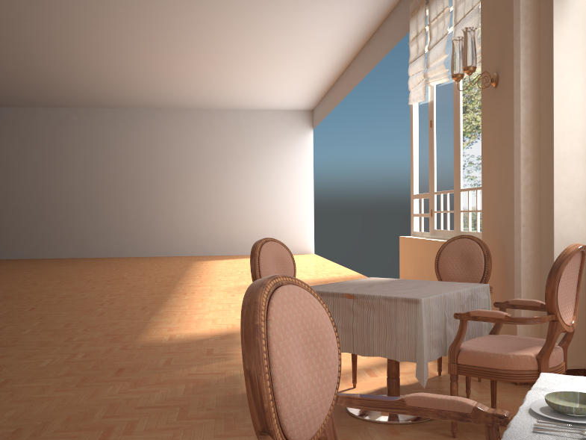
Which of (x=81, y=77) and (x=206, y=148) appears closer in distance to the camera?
(x=81, y=77)

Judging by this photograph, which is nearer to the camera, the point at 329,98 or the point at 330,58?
the point at 330,58

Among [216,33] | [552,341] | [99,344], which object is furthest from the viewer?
[216,33]

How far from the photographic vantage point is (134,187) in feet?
59.0

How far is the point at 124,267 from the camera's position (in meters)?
14.2

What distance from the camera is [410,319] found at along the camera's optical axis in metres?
3.09

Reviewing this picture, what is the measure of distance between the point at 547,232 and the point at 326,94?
1233 centimetres

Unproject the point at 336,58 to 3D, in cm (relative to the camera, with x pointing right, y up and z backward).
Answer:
(81, 302, -1242)

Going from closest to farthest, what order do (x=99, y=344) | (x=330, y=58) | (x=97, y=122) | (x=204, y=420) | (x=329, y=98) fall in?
(x=204, y=420) < (x=99, y=344) < (x=330, y=58) < (x=329, y=98) < (x=97, y=122)

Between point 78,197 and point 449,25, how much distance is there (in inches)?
526

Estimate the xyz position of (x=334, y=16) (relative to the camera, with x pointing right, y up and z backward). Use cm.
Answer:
(61, 300, -981)

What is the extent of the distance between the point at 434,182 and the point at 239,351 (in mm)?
3217

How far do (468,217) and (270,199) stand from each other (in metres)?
12.3

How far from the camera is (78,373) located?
15.1 feet

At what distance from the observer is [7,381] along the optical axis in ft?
14.4

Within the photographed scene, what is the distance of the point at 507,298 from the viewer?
420 centimetres

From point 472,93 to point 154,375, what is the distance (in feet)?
12.5

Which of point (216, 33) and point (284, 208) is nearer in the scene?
point (216, 33)

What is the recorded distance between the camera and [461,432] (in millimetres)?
3209

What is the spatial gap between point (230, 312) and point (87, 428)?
13.1 ft

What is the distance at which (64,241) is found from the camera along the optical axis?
17.8 m

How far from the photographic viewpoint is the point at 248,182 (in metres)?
18.3

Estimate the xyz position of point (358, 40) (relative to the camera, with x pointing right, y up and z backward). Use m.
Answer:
(1.11, 3.01, -11.15)
